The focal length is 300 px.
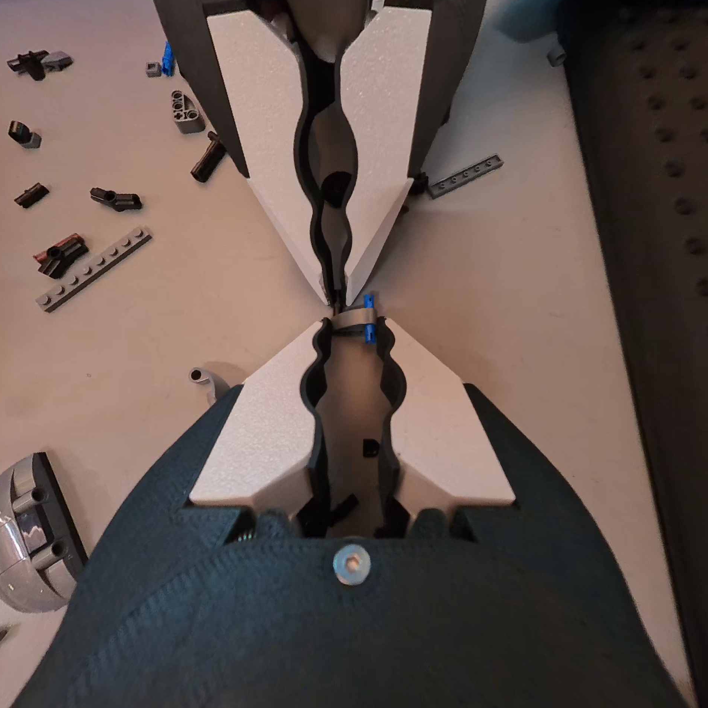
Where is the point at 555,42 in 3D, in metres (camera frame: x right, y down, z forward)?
(0.134, -0.207, 0.200)

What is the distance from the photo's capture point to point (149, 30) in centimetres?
20.1

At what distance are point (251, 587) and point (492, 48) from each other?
0.30m

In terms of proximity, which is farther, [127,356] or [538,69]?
[538,69]

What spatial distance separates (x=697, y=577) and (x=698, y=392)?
0.08 meters

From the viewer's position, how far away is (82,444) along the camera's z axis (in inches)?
5.62

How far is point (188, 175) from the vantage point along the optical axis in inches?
6.95

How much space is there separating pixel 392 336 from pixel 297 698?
0.321 ft

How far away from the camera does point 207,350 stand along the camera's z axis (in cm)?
15.4

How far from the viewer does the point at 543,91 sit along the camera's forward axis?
19.1cm

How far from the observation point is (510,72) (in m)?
0.19

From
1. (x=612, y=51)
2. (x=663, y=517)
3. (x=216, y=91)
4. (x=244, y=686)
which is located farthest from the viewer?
(x=612, y=51)

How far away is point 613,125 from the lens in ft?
0.55

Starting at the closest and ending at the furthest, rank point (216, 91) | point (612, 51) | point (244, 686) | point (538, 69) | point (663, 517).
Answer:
point (244, 686), point (216, 91), point (663, 517), point (612, 51), point (538, 69)

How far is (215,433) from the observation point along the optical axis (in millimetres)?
77

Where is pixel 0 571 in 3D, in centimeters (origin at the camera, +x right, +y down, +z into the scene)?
(-14.3, 8.8, 12.2)

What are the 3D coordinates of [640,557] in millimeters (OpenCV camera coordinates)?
(126, 90, 132)

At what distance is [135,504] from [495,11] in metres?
0.33

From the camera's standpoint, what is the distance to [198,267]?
16.4 cm

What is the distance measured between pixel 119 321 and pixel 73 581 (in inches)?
4.51

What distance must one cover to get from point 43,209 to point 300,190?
166mm

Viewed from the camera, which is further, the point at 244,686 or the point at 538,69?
the point at 538,69

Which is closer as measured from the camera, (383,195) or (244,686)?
(244,686)
